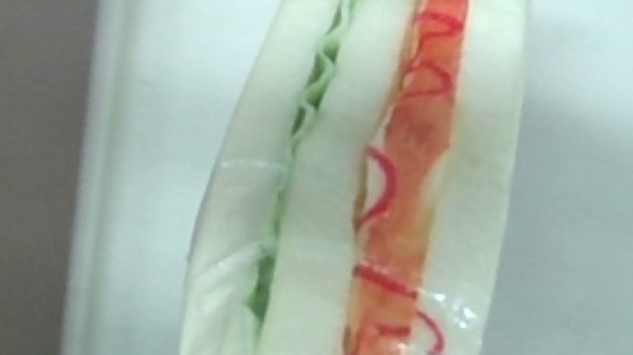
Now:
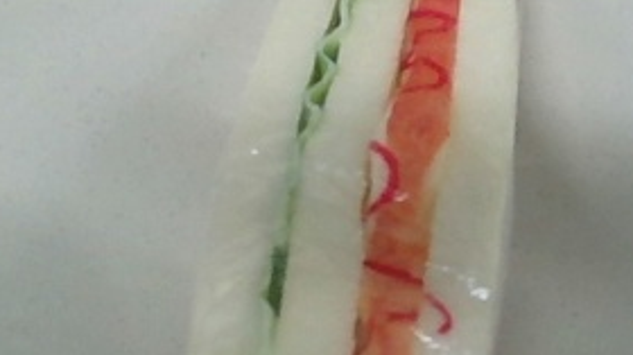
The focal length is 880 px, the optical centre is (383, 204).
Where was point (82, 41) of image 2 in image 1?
hidden
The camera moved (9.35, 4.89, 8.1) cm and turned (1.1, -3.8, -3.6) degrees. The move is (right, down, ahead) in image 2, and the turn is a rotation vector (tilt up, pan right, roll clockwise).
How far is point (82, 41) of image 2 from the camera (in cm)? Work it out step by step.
Match in image 1: hidden, so can't triangulate
Depth ≈ 20.3 cm
